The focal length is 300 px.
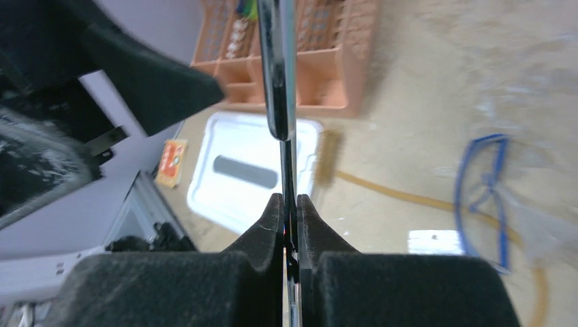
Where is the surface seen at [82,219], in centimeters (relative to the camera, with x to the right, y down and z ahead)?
(-53.4, 12.7, 73.6)

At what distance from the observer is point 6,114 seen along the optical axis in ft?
0.334

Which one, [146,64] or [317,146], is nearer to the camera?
[146,64]

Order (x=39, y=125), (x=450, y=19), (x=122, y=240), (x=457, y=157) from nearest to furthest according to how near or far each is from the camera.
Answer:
(x=39, y=125) → (x=457, y=157) → (x=450, y=19) → (x=122, y=240)

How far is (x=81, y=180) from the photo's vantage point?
0.329 feet

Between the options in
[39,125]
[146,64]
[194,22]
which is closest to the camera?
[39,125]

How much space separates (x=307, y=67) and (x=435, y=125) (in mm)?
201

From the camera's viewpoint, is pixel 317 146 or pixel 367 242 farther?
pixel 317 146

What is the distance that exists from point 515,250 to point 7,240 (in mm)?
923

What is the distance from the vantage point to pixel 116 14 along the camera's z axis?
55.6cm

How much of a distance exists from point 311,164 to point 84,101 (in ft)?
1.040

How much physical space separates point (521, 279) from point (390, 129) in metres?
0.224

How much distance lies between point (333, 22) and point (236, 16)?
181mm

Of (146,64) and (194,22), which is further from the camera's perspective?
(194,22)

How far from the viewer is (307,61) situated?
1.416 feet

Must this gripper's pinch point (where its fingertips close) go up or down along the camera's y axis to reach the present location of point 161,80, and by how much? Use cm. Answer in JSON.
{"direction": "up", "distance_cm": 6.4}

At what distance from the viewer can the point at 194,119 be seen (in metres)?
0.684

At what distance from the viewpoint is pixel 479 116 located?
0.349 m

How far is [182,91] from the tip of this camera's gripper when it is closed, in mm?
85

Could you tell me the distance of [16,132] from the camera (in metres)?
0.098

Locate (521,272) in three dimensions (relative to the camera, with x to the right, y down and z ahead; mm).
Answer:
(234, 107, 301)

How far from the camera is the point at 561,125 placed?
11.95 inches

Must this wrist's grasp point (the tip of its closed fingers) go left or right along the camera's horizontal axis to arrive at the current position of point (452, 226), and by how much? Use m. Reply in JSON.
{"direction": "right", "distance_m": 0.187}

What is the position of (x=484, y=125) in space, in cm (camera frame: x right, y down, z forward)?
(22.3, -5.0, 34.4)

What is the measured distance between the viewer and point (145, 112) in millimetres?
182

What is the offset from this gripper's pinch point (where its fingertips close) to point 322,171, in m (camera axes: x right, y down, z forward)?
(0.044, -0.011, 0.306)

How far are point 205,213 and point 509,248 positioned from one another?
0.480 metres
